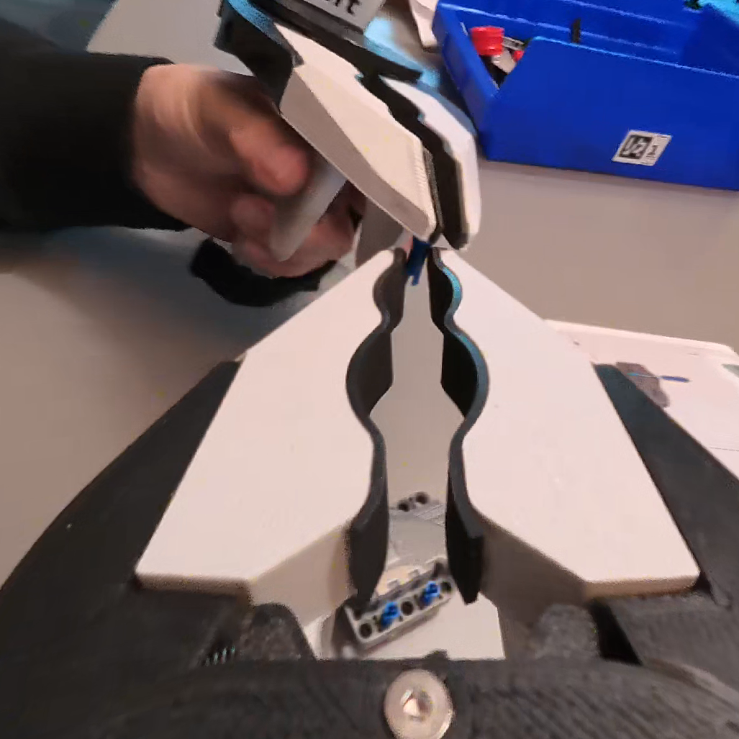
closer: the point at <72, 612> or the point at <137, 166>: The point at <72, 612>
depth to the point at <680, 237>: 42 centimetres
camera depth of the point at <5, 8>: 196 centimetres
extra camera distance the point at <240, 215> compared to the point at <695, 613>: 16 centimetres
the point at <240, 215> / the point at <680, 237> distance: 36 centimetres
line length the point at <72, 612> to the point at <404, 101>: 16 centimetres
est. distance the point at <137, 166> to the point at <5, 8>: 235 centimetres
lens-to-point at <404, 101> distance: 18 centimetres
